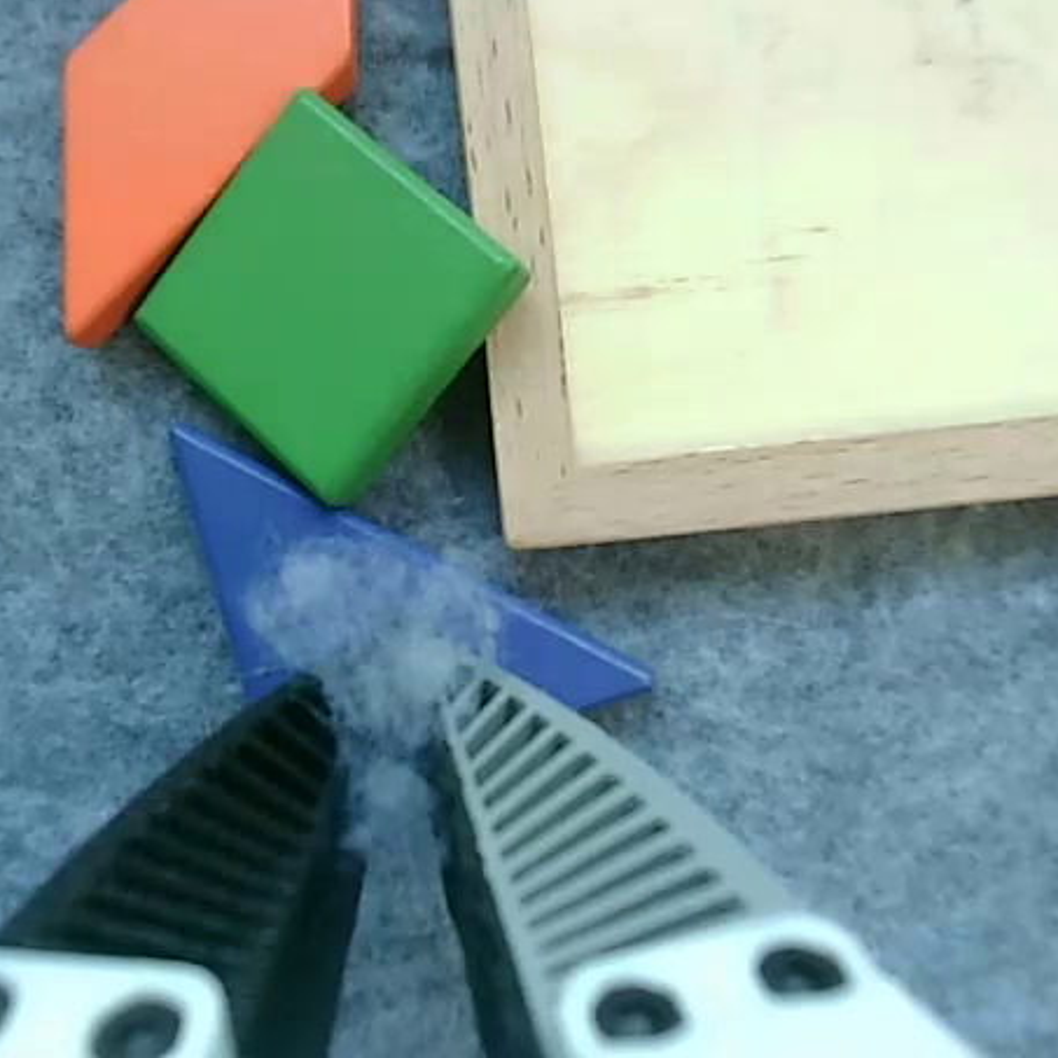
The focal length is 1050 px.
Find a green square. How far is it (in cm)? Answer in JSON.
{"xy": [332, 293], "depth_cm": 11.9}
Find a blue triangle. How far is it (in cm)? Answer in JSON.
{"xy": [255, 514], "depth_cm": 12.4}
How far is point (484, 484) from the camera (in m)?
0.131
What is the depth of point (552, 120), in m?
0.131
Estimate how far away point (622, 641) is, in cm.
12.9
